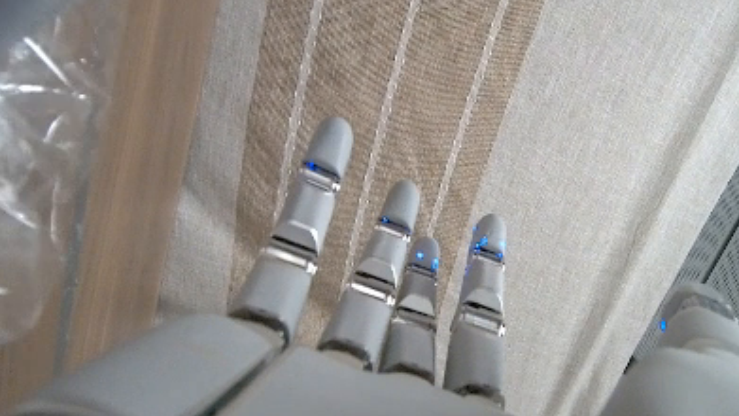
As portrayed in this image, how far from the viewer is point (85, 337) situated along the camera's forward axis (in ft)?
1.292

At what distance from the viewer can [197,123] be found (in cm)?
55.1

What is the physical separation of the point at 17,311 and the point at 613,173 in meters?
0.664

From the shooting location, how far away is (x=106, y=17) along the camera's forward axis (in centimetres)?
30.5

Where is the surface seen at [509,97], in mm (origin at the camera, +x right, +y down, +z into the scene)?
(190, -135, 560)

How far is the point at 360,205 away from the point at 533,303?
31.6 cm

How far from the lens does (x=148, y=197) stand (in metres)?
0.462

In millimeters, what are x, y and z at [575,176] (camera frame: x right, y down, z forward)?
(306, -44, 591)

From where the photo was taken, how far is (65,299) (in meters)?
0.339

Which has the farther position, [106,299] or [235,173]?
[235,173]

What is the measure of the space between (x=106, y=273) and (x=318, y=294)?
26.0 cm

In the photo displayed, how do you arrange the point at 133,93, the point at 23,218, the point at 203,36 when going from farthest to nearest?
1. the point at 203,36
2. the point at 133,93
3. the point at 23,218

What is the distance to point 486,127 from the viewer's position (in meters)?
0.567

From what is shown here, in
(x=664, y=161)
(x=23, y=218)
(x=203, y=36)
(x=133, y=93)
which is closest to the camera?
(x=23, y=218)

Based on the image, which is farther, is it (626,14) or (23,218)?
(626,14)

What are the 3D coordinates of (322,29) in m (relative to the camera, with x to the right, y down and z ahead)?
(-0.049, -0.187, 0.533)

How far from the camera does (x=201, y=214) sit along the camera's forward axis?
572 mm

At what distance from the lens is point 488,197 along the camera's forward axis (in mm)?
588

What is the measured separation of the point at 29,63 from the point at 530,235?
21.76 inches

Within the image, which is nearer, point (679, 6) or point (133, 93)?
point (133, 93)

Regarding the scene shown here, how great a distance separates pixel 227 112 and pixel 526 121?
37.9cm

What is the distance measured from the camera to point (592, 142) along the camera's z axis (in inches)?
22.94

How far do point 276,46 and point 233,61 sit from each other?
52mm
